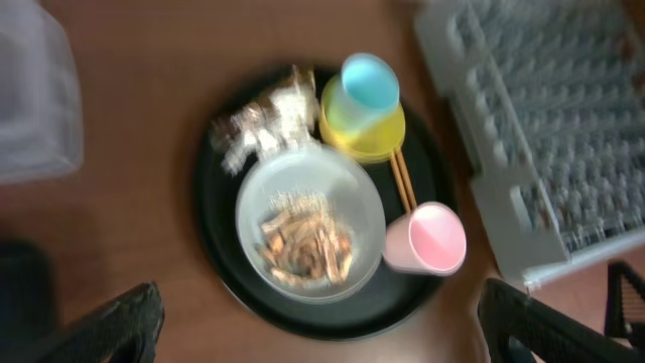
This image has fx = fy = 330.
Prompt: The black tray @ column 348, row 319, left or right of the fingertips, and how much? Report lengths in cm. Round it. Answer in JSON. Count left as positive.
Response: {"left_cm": -3}

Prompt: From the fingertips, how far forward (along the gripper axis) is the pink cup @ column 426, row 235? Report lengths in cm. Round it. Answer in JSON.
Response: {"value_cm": 25}

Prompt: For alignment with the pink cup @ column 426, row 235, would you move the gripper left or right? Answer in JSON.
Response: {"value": "right"}

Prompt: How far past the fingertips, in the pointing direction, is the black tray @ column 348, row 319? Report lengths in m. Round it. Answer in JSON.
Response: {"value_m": 0.20}

